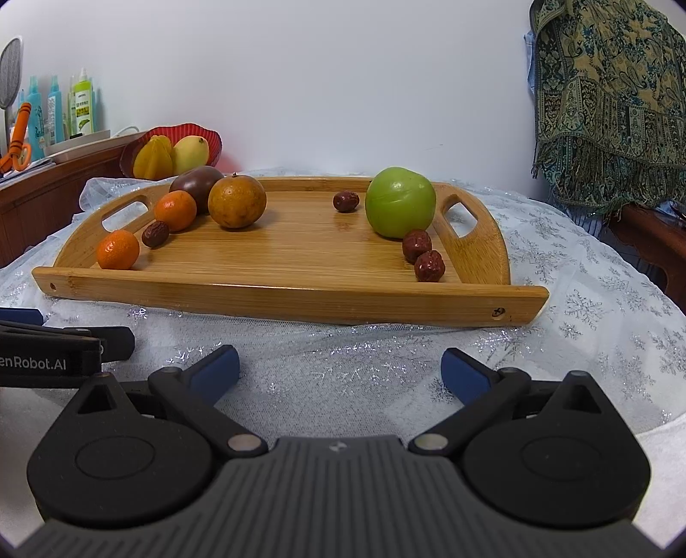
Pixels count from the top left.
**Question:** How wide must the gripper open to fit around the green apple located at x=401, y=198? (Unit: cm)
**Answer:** 5.6 centimetres or so.

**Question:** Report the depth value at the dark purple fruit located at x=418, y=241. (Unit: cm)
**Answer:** Maybe 21.7 centimetres.

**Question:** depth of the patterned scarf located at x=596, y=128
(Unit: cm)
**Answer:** Roughly 45.0 centimetres.

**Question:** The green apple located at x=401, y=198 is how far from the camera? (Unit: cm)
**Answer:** Maybe 23.4 centimetres.

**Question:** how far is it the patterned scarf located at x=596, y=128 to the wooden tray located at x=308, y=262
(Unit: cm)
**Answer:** Straight line: 66.9 centimetres.

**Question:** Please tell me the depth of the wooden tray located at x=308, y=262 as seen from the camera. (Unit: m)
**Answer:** I'd say 0.226 metres.

